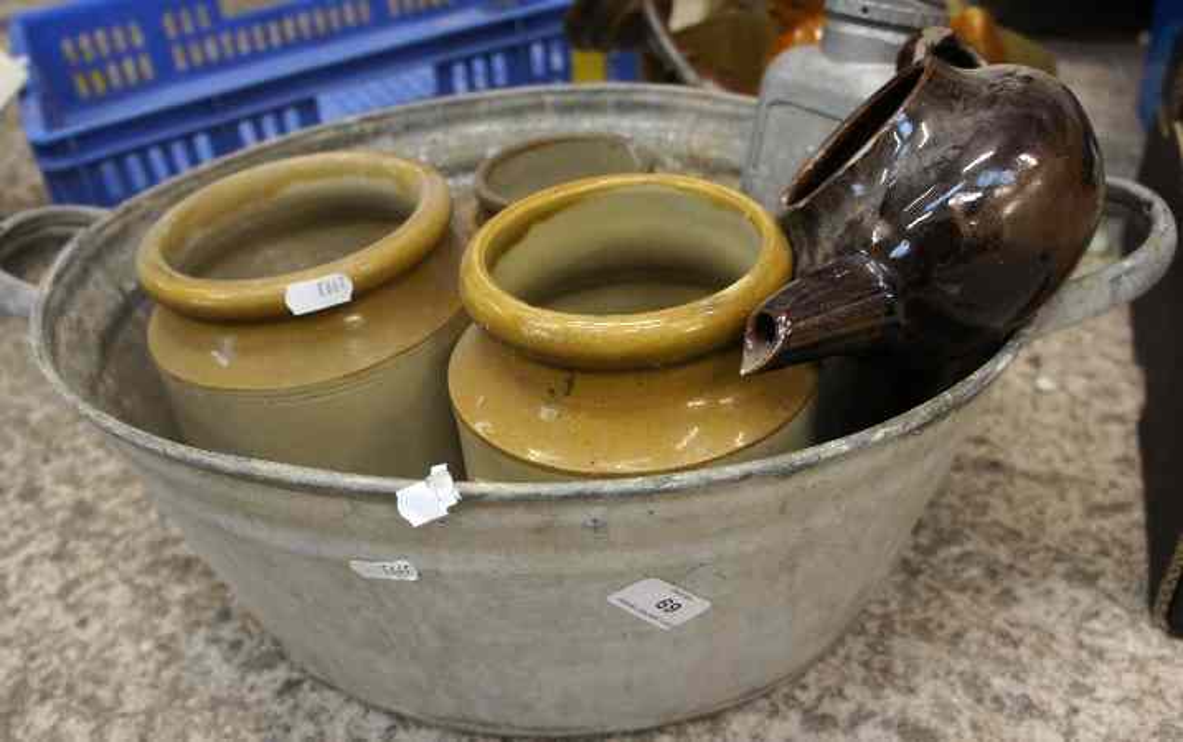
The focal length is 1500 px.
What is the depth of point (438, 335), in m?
0.845
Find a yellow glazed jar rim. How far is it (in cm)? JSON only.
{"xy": [619, 328], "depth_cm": 70.1}
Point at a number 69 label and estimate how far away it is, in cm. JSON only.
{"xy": [659, 602], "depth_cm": 74.7}
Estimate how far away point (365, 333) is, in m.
0.828
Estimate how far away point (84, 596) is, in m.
1.031
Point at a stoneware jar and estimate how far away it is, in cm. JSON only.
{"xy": [621, 333], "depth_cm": 70.0}
